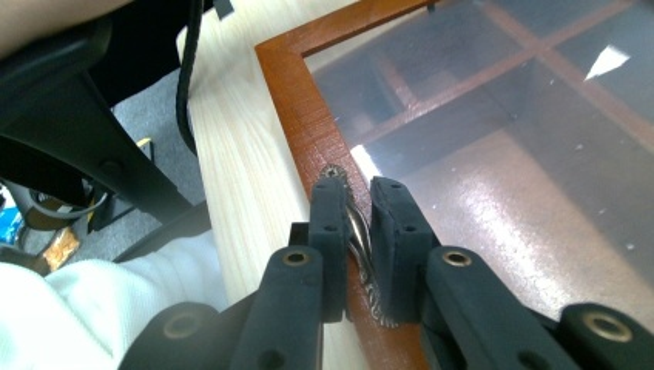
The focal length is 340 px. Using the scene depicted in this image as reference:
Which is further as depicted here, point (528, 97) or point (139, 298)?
point (139, 298)

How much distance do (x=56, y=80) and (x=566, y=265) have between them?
401 millimetres

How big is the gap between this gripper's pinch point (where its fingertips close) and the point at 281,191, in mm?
140

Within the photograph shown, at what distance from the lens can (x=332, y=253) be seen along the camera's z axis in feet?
0.27

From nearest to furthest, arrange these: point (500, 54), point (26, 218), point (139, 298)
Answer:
point (500, 54) → point (139, 298) → point (26, 218)

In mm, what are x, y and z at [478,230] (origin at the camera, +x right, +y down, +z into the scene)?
(81, 24, 178)

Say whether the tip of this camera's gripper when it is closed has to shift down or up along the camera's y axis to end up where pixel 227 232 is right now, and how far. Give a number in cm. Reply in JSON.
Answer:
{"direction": "down", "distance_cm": 2.8}

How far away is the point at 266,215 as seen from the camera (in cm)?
24.2

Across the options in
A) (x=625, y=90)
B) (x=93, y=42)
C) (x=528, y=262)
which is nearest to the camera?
(x=528, y=262)

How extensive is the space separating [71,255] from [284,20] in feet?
5.59

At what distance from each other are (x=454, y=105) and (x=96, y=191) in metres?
1.77

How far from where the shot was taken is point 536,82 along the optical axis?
208 mm

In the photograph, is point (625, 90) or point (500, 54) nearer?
point (625, 90)

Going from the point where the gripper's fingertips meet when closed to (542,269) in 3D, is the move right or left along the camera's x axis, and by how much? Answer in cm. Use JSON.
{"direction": "right", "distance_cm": 9.7}

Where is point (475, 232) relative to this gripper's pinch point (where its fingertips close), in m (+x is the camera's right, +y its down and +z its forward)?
(0.071, 0.019, 0.065)

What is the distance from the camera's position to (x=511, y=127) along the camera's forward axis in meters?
0.20

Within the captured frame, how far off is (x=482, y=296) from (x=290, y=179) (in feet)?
0.64

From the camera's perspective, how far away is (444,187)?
19.3 cm

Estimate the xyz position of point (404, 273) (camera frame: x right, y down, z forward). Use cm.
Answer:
(2.0, 2.3, 8.5)

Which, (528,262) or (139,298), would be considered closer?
(528,262)

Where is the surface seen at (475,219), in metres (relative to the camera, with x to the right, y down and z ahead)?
(0.081, 0.019, 0.181)

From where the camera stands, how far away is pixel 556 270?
6.40 inches

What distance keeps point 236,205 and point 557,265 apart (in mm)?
205

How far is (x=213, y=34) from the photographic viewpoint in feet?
1.26

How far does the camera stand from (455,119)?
212 mm

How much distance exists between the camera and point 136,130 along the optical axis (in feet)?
5.88

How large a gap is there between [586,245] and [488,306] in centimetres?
14.5
